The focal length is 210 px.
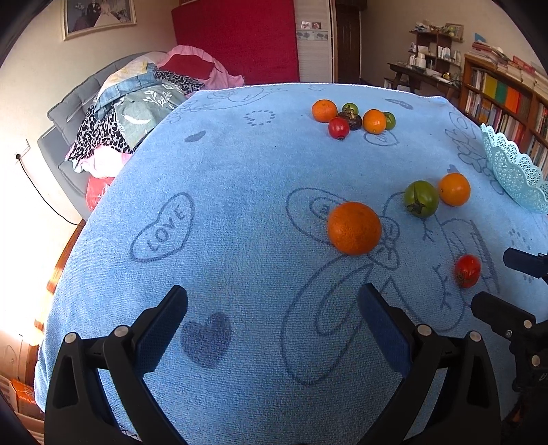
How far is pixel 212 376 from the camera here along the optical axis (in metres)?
0.099

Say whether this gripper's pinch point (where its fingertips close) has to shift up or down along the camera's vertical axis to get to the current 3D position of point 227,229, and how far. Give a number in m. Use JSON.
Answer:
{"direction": "up", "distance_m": 0.032}

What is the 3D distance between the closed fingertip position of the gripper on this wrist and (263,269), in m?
0.016

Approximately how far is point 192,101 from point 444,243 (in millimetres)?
552

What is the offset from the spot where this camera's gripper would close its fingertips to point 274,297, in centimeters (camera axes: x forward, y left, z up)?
(0.1, -0.2, -1.1)

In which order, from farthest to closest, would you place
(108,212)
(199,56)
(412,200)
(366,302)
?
(199,56), (108,212), (412,200), (366,302)

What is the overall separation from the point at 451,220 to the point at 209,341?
243 millimetres

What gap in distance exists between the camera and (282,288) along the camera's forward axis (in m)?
0.136

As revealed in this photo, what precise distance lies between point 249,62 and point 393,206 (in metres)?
3.202

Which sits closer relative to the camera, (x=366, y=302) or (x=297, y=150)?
(x=366, y=302)

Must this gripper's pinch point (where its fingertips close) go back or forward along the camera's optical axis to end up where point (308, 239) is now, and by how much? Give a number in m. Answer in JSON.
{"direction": "forward", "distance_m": 0.029}

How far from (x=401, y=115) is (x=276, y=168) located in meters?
0.323

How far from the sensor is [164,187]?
211 millimetres

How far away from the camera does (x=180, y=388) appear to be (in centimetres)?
9.2

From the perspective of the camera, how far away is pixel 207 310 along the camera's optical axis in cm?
12.7

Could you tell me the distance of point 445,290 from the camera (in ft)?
0.393

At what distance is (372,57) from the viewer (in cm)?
305.9

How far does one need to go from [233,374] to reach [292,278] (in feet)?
0.246

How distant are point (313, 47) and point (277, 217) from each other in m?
3.582

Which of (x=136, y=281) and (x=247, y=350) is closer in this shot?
(x=247, y=350)

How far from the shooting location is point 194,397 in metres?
0.089

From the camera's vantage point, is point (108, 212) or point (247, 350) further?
point (108, 212)

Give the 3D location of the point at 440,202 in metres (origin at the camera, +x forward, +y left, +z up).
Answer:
(0.176, -0.185, 0.026)

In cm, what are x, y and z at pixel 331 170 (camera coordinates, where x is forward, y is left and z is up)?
(21.3, -6.3, 6.0)

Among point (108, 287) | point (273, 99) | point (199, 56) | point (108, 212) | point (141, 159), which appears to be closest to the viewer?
point (108, 287)

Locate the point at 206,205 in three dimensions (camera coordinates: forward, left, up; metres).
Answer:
(0.189, 0.060, 0.019)

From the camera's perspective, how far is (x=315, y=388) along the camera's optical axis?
0.093 metres
